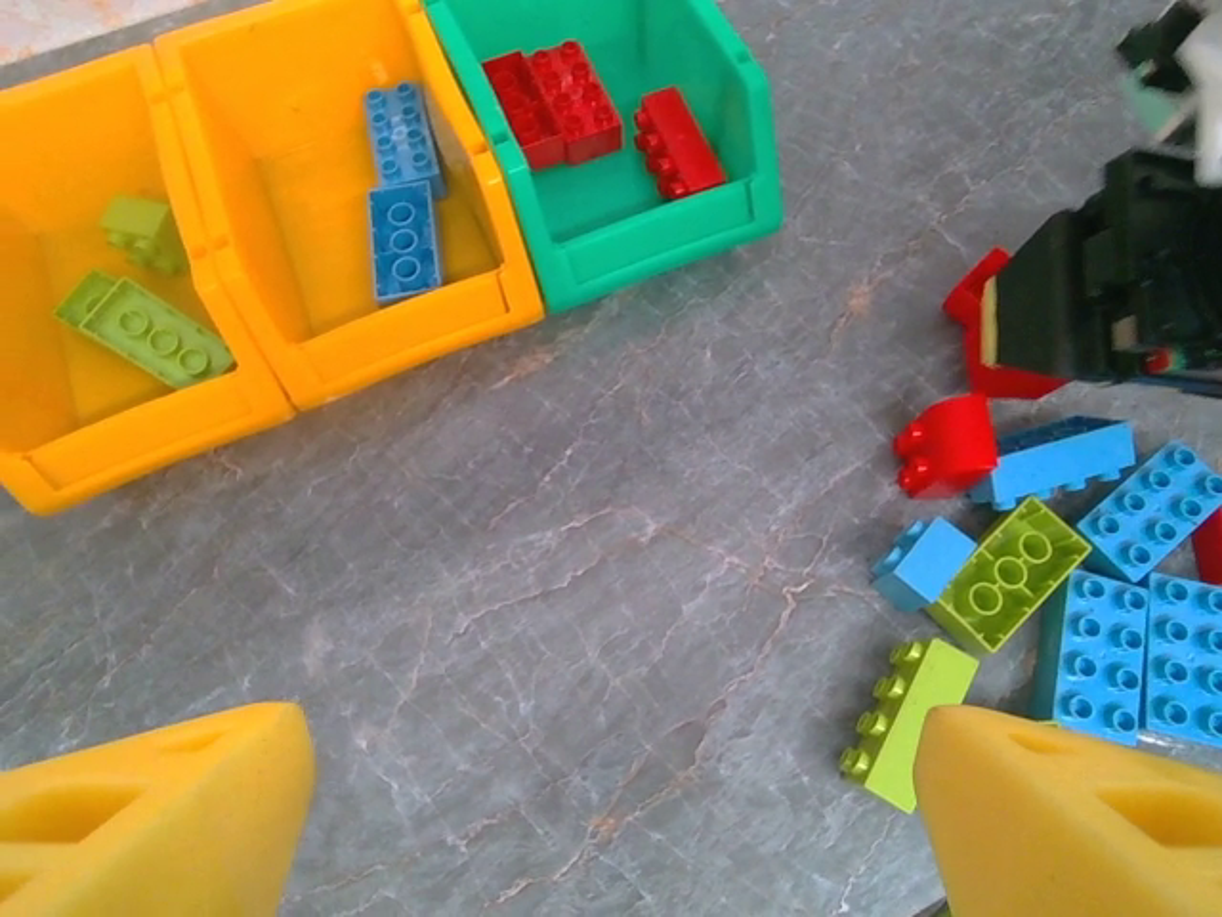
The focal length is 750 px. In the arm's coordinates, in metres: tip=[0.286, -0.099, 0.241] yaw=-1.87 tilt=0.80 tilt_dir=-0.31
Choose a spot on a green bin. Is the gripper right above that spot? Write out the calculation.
Green bin: at (659, 237)
Where the gripper would land: (616, 733)
Error right in the picture: about 0.023 m
Error up in the picture: about 0.212 m
Picture right, in the arm's axes = (cos(yaw), sin(yaw)) = (cos(-1.87), sin(-1.87)) = (-0.295, -0.956)
Picture up, in the arm's axes = (-sin(yaw), cos(yaw)) = (0.956, -0.295)
Move = error right * picture right + error up * picture up = 0.023 * (-0.295, -0.956) + 0.212 * (0.956, -0.295) = (0.196, -0.085) m
Target = tip + move = (0.286, -0.099) + (0.196, -0.085) = (0.482, -0.184) m
Length of the move = sqrt(0.196^2 + (-0.085)^2) = 0.214 m
Lined up (within 0.02 m)? 0.214 >= 0.02, so no
